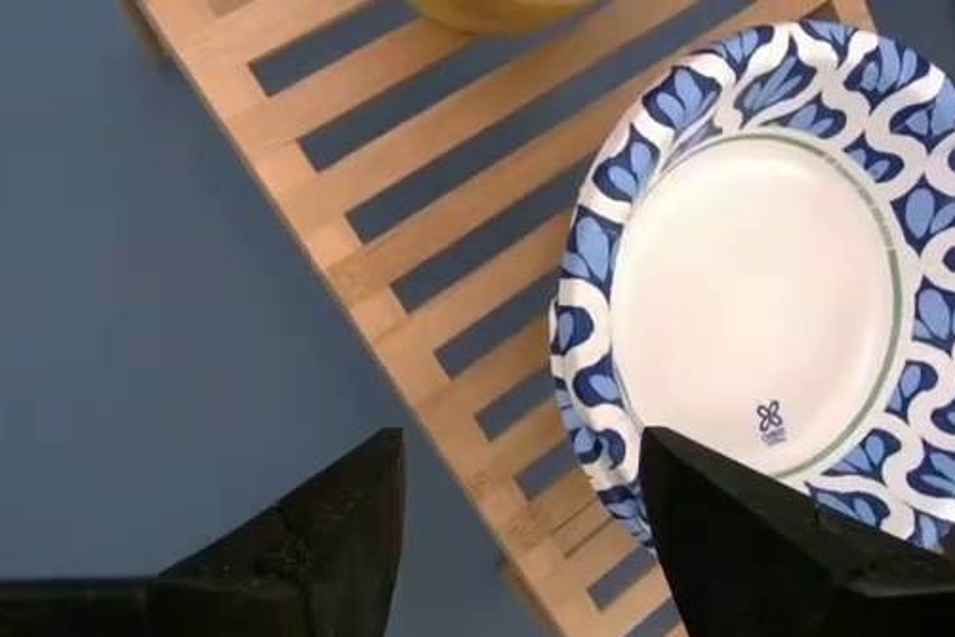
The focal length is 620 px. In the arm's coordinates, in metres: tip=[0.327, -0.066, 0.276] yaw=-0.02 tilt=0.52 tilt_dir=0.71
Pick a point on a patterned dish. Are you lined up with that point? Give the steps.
Patterned dish: pixel (812, 94)
Spot straight below the gripper: (302, 379)
Offset right in the image: about 0.141 m
Offset up in the image: about 0.106 m
Image right, in the arm's axes = (cos(yaw), sin(yaw)) = (cos(-0.02), sin(-0.02)) = (1.000, -0.020)
Image up, in the arm's axes = (-sin(yaw), cos(yaw)) = (0.020, 1.000)
Move = offset right * image right + offset up * image up = 0.141 * (1.000, -0.020) + 0.106 * (0.020, 1.000) = (0.143, 0.103) m
New position = tip + move = (0.327, -0.066) + (0.143, 0.103) = (0.470, 0.037) m
Distance to move = sqrt(0.143^2 + 0.103^2) = 0.176 m
Lined up (within 0.02 m)? 0.176 >= 0.02, so no
